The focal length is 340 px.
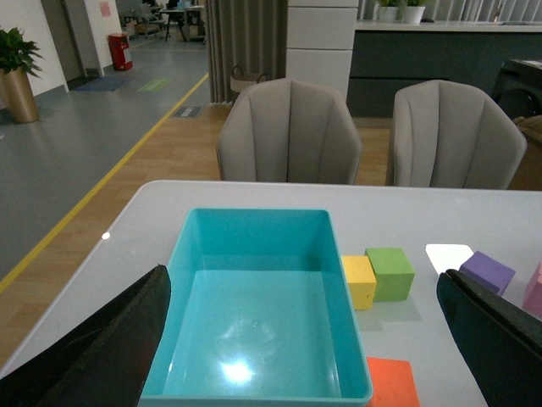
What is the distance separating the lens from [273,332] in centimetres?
49.6

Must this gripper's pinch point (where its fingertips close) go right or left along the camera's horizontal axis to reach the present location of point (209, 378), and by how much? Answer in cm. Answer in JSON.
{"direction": "left", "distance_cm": 8.8}

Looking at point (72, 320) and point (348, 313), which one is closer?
point (348, 313)

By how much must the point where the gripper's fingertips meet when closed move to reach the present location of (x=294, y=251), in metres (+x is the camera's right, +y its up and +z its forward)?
(0.034, -0.057, 0.520)

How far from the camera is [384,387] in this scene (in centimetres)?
36.2

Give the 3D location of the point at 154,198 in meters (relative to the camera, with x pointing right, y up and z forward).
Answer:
(-0.290, 0.024, 0.843)

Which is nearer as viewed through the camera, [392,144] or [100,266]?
[100,266]

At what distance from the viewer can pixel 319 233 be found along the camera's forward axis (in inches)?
23.25

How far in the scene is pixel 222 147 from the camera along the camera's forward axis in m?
0.944

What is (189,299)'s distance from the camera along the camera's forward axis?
0.547 m

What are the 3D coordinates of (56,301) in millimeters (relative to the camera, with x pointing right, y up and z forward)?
(-353, -153, 551)

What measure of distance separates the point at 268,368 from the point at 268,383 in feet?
0.070

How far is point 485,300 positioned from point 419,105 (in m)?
1.016

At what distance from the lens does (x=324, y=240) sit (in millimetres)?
572

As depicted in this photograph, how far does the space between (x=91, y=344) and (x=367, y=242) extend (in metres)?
0.660

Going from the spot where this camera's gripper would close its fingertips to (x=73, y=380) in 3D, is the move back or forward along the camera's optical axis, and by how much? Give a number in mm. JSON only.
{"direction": "back", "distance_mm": 42}

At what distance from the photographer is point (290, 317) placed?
0.520 metres

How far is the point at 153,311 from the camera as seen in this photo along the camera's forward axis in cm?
8.8

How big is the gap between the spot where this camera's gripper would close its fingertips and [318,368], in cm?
39.9

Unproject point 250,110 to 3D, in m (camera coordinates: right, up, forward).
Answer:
(-0.058, 0.279, 0.967)

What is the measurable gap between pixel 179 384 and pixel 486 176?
0.992m

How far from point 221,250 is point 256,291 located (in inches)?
4.28

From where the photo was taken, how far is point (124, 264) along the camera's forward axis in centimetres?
62.3

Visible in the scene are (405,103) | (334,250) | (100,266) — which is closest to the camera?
(334,250)

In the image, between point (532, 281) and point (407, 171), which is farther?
point (407, 171)

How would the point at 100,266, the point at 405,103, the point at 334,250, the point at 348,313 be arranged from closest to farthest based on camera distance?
the point at 348,313
the point at 334,250
the point at 100,266
the point at 405,103

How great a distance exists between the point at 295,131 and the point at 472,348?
0.938 meters
